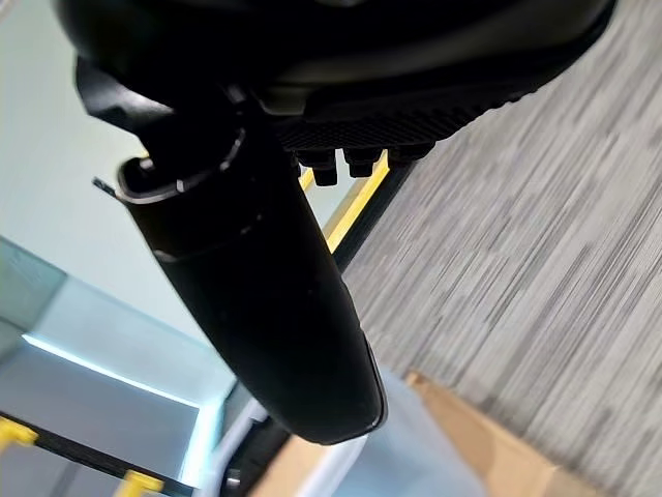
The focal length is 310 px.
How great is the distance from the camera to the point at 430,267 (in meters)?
1.202

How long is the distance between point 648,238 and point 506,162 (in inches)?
24.82

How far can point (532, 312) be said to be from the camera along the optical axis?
0.763 meters

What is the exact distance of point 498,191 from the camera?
3.681 feet

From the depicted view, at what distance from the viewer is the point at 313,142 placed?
0.233 feet

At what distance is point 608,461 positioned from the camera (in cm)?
49.9

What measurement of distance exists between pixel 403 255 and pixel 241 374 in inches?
55.30

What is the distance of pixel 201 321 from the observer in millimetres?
64

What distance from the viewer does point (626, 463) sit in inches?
18.80

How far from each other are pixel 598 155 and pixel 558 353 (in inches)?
22.40

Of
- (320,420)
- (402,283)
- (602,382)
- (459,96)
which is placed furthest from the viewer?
(402,283)

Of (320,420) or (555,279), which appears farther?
(555,279)

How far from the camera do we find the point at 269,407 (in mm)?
79

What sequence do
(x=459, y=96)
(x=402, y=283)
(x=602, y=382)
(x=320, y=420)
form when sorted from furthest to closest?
1. (x=402, y=283)
2. (x=602, y=382)
3. (x=320, y=420)
4. (x=459, y=96)

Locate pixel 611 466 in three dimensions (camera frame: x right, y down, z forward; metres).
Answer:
(0.456, 0.335, 0.492)

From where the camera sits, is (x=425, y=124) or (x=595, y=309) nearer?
(x=425, y=124)

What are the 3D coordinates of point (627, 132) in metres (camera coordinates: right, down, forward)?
(0.780, -0.333, 0.804)

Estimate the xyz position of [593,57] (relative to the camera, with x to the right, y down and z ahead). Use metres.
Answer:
(0.926, -0.709, 1.076)

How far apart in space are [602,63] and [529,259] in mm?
765

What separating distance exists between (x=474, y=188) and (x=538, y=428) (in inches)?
35.52

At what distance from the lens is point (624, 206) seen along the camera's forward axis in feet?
2.329

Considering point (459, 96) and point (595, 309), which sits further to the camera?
point (595, 309)
